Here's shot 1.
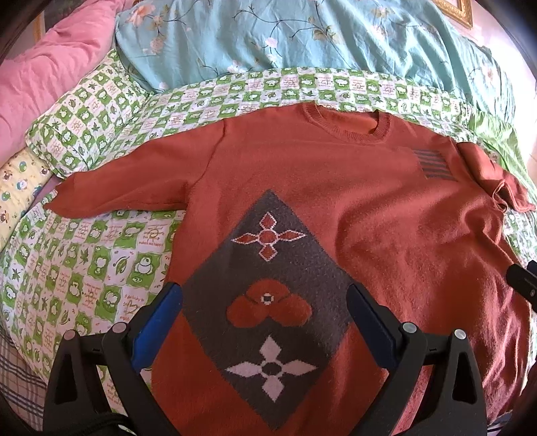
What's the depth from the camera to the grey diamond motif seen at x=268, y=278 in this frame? I'd say 201 millimetres.
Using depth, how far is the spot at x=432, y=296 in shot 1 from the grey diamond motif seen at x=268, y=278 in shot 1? Somewhere around 190 millimetres.
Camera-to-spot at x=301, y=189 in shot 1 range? Depth: 267 millimetres.
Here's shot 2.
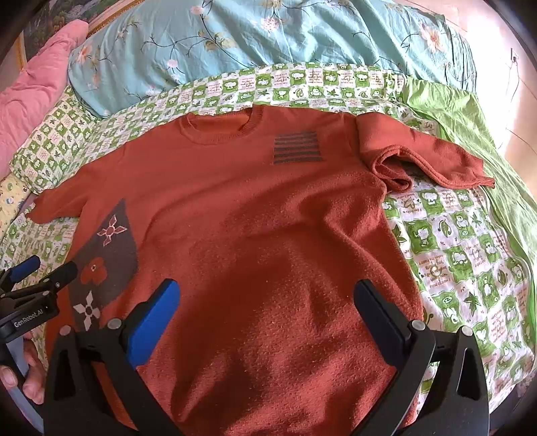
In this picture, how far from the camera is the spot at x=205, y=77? Approximately 457 millimetres.
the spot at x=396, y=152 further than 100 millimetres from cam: yes
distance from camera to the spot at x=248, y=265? That's 210 millimetres.
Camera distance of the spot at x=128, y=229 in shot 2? Roughly 267 millimetres.
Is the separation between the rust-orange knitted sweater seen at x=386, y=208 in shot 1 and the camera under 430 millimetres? yes
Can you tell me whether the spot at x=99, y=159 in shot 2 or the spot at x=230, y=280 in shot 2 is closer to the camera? The spot at x=230, y=280 in shot 2 is nearer.
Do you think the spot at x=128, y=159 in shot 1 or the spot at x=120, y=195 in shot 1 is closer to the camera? The spot at x=120, y=195 in shot 1, it seems.
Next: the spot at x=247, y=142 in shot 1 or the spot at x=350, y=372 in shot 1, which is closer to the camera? The spot at x=350, y=372 in shot 1, I think.
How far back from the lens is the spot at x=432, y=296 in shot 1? Looks like 165 millimetres.
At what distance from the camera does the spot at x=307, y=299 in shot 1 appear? Its depth is about 183 millimetres.
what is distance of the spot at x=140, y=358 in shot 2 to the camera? It's 57 millimetres away.
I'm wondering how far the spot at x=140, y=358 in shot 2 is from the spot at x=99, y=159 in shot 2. Approximately 562 millimetres.
